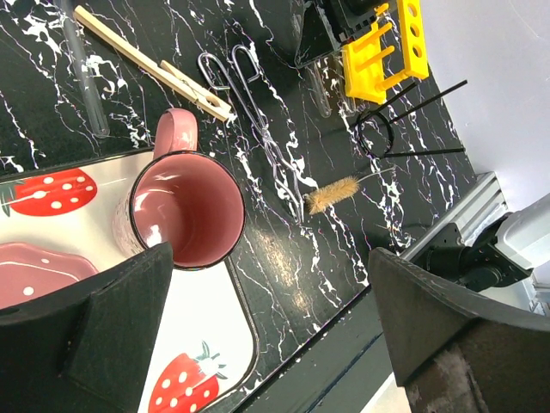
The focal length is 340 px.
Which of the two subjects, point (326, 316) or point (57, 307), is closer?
point (57, 307)

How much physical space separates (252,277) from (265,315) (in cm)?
4.7

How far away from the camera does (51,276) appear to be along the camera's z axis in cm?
28.0

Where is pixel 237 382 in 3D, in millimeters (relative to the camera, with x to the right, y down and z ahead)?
(-41, 182, 352)

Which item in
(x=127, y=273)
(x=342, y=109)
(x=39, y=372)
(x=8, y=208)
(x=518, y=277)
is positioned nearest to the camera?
(x=39, y=372)

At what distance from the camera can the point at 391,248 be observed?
0.522 metres

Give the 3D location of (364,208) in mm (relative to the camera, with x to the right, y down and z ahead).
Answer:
(133, -2, 503)

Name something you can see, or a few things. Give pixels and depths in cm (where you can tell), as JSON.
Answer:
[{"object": "pink cup", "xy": [185, 206], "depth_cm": 34.2}, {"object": "black wire stand", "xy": [387, 129]}]

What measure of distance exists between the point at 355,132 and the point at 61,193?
0.395m

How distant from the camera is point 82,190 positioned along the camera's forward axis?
0.309m

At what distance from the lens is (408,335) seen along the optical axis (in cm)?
10.6

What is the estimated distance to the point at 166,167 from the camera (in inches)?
10.03

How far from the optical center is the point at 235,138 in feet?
1.327

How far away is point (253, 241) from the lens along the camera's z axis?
0.399 meters

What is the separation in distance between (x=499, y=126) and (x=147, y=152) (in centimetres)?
68.5

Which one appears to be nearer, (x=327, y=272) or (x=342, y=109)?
(x=327, y=272)

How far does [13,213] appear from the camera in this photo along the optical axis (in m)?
0.280

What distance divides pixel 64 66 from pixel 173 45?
0.382 feet
